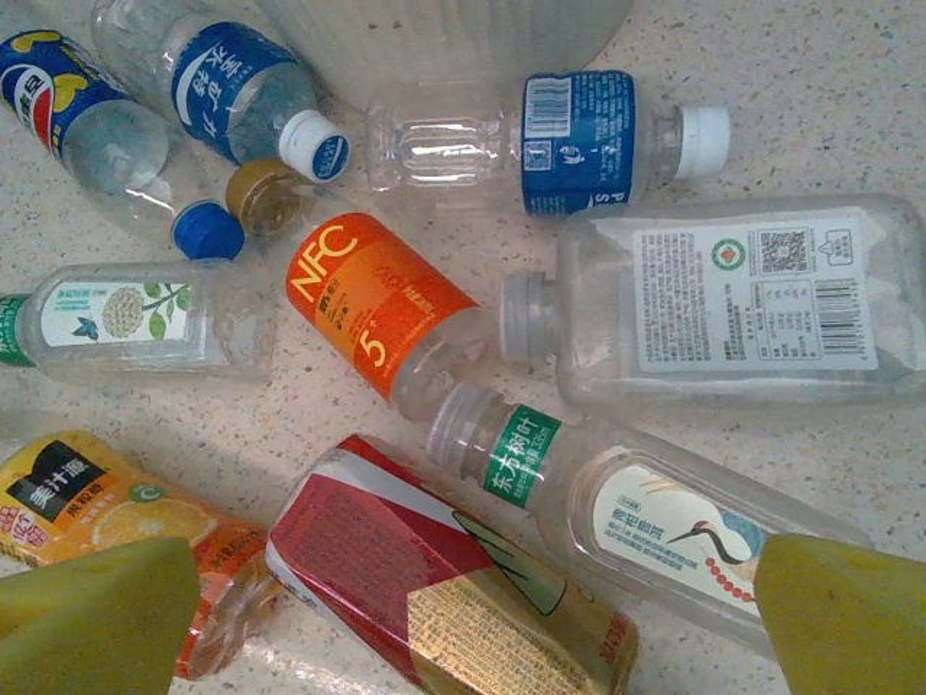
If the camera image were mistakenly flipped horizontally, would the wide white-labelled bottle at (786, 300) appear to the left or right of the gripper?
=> Left.
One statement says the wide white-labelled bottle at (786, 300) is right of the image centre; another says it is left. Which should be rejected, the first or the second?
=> The second.
